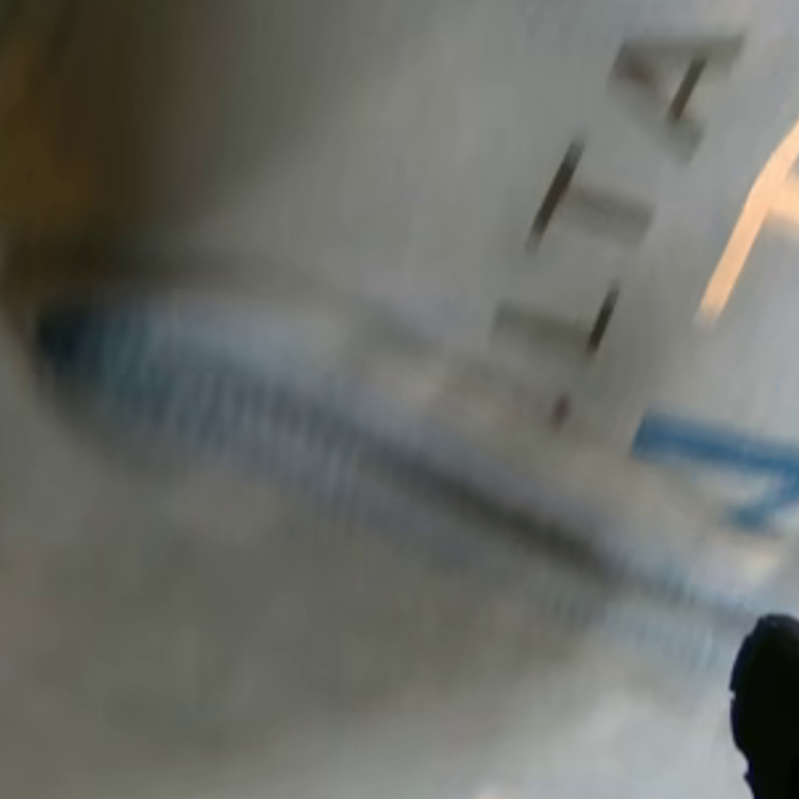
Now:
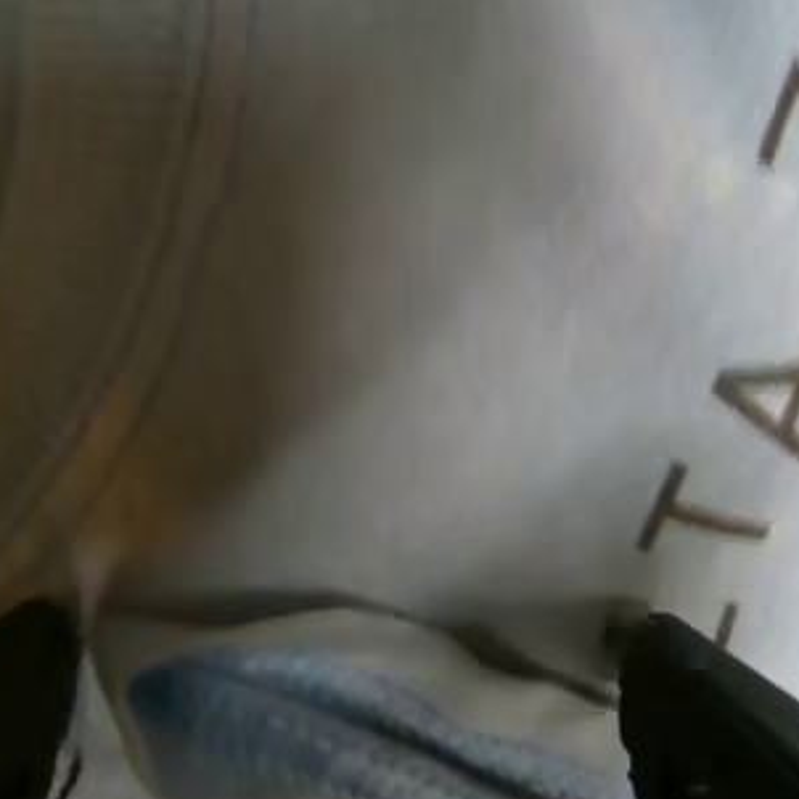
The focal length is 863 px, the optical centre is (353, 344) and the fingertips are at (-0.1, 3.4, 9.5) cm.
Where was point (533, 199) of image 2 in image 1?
out of view
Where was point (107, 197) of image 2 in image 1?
out of view
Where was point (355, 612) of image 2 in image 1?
[261, 282]
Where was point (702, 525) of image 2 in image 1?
[592, 210]
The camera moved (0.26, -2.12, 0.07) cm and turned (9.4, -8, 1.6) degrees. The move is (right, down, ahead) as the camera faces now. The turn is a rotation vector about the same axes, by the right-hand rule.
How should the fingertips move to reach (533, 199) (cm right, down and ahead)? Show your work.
Match in image 1: out of view, so can't triangulate
Estimated depth ≈ 8.6 cm
Right of the camera = (x - centre x) · depth / focal length = (533 - 353) · 8.6 / 863 = 1.8 cm
Down from the camera = (y - centre y) · depth / focal length = (199 - 344) · 8.6 / 863 = -1.4 cm
From the fingertips = (right, down, depth) - fingertips = (1.8, -1.4, 8.6) - (-0.1, 3.4, 9.5) = (1.9, -4.8, -0.9) cm
Between the fingers? no
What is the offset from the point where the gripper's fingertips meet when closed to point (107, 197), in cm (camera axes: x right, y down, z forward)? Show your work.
Match in image 1: out of view, so can't triangulate
Estimated depth ≈ 8.4 cm
Right of the camera = (x - centre x) · depth / focal length = (107 - 353) · 8.4 / 863 = -2.4 cm
Down from the camera = (y - centre y) · depth / focal length = (197 - 344) · 8.4 / 863 = -1.4 cm
From the fingertips = (right, down, depth) - fingertips = (-2.4, -1.4, 8.4) - (-0.1, 3.4, 9.5) = (-2.3, -4.8, -1.1) cm
Between the fingers? no
